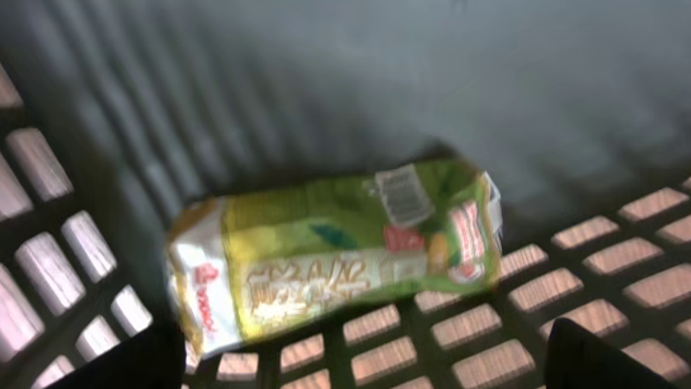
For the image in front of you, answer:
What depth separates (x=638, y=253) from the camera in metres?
0.17

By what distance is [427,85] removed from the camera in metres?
0.19

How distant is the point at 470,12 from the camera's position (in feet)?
0.61

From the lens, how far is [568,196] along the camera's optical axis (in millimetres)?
211

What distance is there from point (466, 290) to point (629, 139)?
0.12 m

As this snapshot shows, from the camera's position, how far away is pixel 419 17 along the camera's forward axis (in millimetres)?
185

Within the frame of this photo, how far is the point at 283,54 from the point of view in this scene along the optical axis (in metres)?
0.18

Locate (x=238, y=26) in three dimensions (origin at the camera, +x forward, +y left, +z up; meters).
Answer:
(0.180, 0.046, 0.073)

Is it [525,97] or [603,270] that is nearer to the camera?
[603,270]

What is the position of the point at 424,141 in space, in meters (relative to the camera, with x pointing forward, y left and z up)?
(0.196, -0.038, 0.025)

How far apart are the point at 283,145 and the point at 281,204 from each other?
29mm

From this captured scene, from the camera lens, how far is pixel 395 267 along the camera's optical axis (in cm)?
16.8

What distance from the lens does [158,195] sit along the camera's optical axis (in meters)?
0.19

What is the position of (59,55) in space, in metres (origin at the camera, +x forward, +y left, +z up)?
(0.175, 0.119, 0.058)

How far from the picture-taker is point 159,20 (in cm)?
17.7

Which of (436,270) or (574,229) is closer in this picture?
(436,270)

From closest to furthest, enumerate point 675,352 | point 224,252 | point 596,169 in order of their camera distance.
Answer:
point 675,352
point 224,252
point 596,169

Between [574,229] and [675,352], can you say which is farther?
[574,229]

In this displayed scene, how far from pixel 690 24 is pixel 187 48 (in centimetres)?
24.1

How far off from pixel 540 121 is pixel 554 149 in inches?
0.65

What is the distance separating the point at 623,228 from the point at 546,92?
0.07 metres

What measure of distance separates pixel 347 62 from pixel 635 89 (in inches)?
5.78

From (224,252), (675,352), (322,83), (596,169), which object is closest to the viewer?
(675,352)
